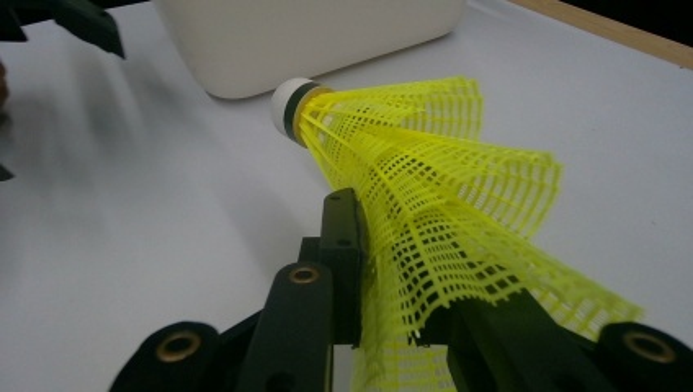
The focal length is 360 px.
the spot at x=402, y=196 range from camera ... 8.2 cm
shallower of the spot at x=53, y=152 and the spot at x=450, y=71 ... the spot at x=53, y=152
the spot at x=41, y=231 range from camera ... 18.9 cm
